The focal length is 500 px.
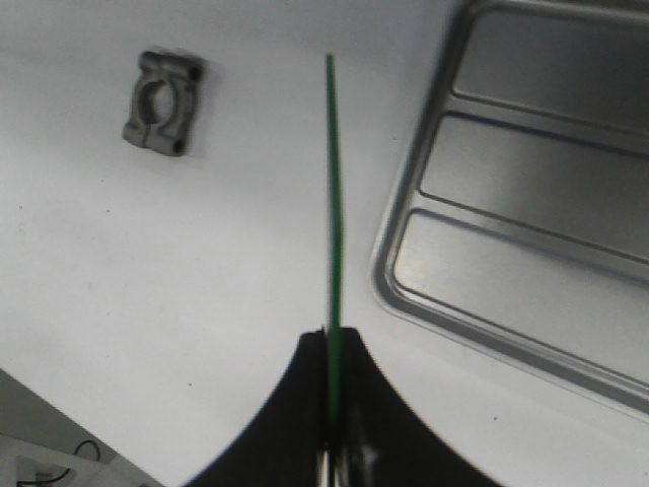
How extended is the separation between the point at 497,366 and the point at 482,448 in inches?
1.53

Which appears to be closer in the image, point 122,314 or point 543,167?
point 543,167

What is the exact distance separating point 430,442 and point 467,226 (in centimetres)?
15.3

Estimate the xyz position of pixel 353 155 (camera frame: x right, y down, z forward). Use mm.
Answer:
(15, -36, 238)

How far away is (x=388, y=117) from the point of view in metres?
0.228

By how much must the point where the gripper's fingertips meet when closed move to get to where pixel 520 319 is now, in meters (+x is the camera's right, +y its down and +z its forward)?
(0.079, 0.004, 0.090)

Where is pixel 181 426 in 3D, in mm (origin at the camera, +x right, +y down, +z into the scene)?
(-87, 121, 312)

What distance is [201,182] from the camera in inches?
11.17

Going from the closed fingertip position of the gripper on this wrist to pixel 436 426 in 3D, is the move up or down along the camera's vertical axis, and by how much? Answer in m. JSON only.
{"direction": "down", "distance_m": 0.058}

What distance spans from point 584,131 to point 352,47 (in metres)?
0.107

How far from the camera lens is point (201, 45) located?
274 millimetres

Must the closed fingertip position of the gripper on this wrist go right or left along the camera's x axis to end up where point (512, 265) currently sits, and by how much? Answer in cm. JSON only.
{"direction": "right", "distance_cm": 7.5}

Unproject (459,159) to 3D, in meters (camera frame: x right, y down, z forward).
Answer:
(0.059, -0.030, 0.212)

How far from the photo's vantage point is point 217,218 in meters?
0.281

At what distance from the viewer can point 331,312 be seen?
164 mm

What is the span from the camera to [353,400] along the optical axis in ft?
0.271

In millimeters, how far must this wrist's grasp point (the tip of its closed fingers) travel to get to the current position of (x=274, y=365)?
164

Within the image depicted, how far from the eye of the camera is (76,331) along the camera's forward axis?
13.80 inches

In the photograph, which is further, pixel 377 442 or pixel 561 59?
pixel 561 59

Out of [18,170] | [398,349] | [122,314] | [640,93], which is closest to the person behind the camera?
[640,93]

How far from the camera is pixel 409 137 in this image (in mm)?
220

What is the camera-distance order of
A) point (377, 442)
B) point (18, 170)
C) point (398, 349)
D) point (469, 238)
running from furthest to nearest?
1. point (18, 170)
2. point (398, 349)
3. point (469, 238)
4. point (377, 442)

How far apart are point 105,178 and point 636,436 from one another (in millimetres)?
309

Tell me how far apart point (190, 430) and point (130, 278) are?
102 mm

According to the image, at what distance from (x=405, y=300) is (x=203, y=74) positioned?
163mm

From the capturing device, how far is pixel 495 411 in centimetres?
21.8

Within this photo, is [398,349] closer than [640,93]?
No
